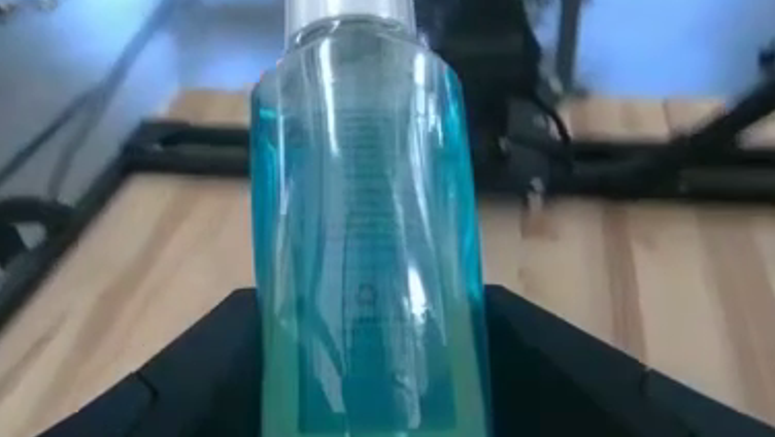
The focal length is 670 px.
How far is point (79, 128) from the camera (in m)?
2.708
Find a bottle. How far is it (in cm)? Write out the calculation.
Location: (361, 178)
Endpoints: (252, 208), (474, 205)
Size in the image = sqrt((474 - 252)^2 + (208 - 205)^2) = 222 px
Physical size ≈ 3.4 cm
Depth = focal length * physical size / size in the image = 670 * 3.4 / 222 = 10.3 cm
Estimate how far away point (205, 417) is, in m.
0.067
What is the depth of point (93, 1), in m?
3.984
